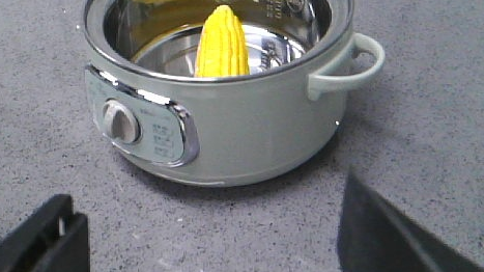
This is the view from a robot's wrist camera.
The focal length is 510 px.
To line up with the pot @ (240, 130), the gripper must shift right.
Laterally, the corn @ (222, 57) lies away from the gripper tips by 0.6 in to the right.
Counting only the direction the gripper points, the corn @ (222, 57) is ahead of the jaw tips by 13.4 in.
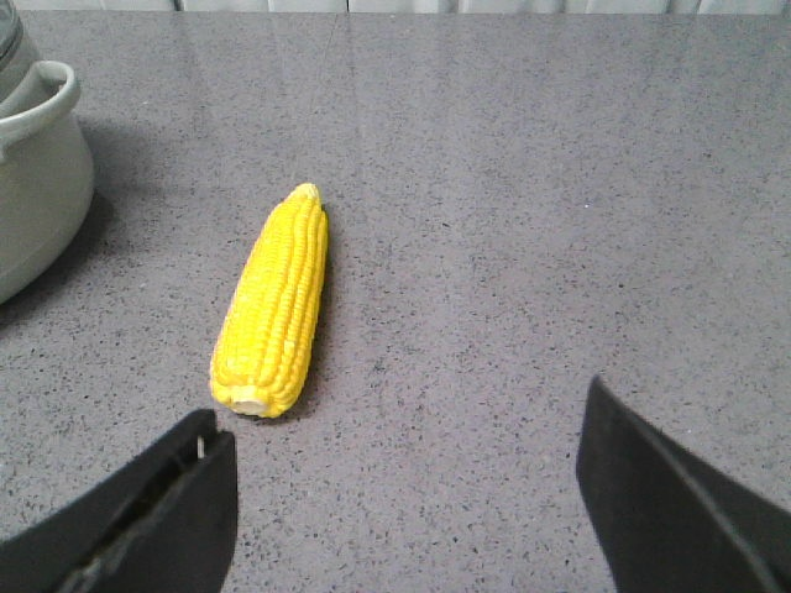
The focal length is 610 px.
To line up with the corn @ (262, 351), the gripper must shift left.
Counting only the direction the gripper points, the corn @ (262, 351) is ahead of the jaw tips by 7.2 in.
